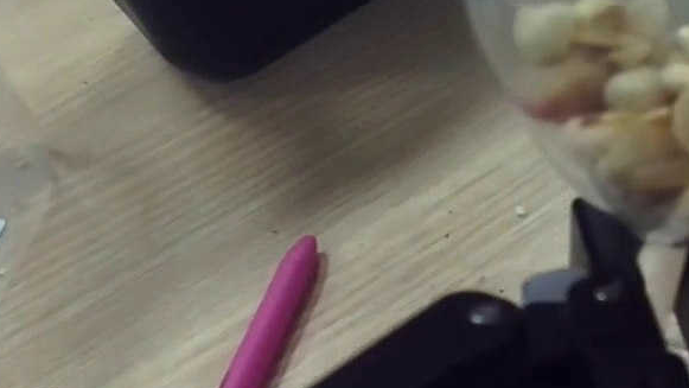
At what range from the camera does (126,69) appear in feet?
1.331

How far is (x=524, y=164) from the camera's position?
0.290m

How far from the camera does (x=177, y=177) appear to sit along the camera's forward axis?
13.62 inches

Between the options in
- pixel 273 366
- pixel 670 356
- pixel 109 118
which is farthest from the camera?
pixel 109 118

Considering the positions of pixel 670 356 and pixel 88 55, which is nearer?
pixel 670 356

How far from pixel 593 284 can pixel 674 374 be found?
0.031m

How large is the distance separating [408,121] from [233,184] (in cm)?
6.9

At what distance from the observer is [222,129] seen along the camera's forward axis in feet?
1.166

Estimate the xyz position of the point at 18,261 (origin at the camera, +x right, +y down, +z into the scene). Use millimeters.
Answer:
(-116, 24, 343)

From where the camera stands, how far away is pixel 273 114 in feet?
1.154

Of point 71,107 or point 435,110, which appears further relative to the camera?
point 71,107

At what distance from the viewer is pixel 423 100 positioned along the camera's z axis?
0.327 metres

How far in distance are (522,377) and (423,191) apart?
0.181 meters

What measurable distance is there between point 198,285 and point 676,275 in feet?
0.602

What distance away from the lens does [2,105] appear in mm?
410

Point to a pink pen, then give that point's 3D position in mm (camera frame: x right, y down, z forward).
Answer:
[257,363], at (-24, 50, 267)

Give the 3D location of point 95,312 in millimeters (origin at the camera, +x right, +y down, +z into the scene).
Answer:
(-82, 39, 313)

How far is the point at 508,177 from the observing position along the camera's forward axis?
11.35 inches
